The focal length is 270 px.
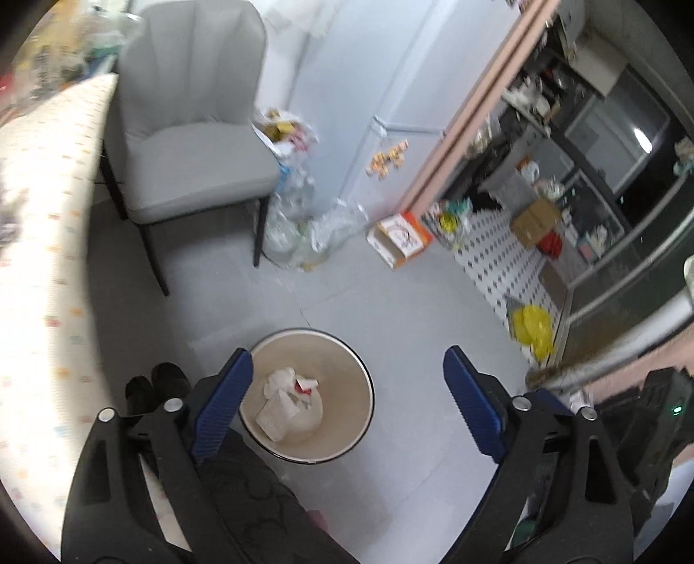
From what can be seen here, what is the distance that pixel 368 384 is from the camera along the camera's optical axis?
18.06 inches

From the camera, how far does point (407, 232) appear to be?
1.241 meters

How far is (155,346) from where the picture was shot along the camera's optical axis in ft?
2.231

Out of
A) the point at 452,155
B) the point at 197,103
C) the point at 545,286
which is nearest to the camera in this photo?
the point at 197,103

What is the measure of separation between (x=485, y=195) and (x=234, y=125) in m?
2.169

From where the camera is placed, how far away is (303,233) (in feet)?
3.059

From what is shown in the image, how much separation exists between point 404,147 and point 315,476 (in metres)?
1.158

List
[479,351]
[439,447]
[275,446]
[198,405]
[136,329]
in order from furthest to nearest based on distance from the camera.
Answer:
[479,351] > [439,447] > [136,329] > [275,446] > [198,405]

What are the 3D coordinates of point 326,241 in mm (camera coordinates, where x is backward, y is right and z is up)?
(-892, -69, 123)

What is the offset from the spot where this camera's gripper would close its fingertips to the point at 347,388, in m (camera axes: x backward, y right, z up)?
(-0.392, 0.002, -0.194)

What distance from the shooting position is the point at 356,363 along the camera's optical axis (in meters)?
0.480

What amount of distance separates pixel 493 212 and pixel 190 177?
233.4cm

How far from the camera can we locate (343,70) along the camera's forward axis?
72.0 centimetres

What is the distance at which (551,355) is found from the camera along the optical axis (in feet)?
4.392

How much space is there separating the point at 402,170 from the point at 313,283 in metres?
0.590

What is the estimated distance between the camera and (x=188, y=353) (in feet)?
2.362

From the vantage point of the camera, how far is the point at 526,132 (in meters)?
1.530

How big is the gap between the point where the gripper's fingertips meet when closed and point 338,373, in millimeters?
446

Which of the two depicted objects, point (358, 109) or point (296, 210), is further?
point (296, 210)

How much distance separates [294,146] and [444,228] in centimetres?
94.2

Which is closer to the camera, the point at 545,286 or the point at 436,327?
the point at 436,327

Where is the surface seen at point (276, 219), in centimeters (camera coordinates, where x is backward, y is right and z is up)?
(-86.3, -23.8, 19.9)

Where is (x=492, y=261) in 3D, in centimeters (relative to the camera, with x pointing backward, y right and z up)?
(-162.8, 99.1, 11.6)

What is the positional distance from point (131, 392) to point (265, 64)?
1223mm

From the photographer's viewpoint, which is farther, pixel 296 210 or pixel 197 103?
pixel 296 210

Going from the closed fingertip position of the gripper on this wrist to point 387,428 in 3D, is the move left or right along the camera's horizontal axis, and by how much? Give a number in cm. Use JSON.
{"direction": "right", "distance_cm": 14.3}

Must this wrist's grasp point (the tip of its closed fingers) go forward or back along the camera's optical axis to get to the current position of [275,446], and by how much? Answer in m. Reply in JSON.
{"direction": "forward", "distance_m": 0.232}
